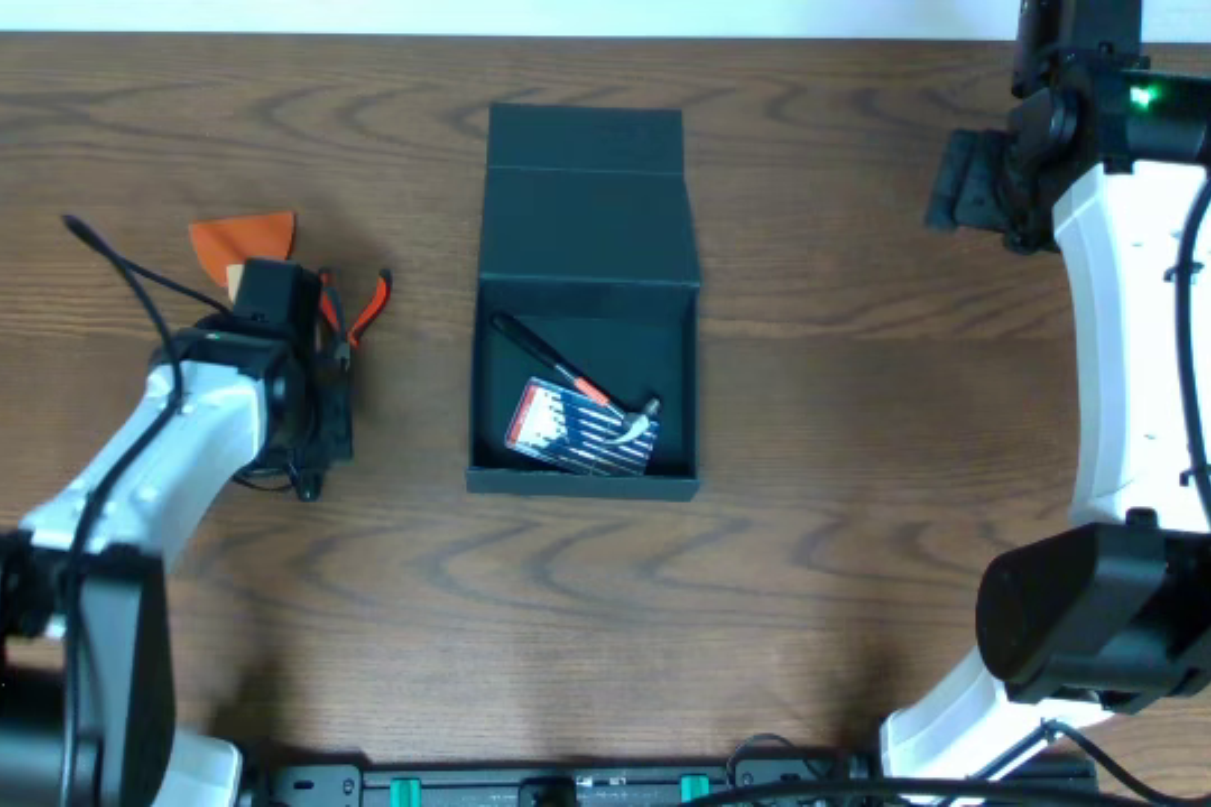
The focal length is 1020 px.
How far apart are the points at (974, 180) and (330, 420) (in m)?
0.498
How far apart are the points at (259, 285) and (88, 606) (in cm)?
31.5
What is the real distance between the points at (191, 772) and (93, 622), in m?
0.222
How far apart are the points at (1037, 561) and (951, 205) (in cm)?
32.4
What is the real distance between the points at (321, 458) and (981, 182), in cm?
51.5
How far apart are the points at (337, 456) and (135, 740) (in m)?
0.368
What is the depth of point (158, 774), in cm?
48.6
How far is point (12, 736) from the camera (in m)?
0.440
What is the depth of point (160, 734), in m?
0.482
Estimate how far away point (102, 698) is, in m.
0.435
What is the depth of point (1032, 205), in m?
0.597
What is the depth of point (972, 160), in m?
0.689
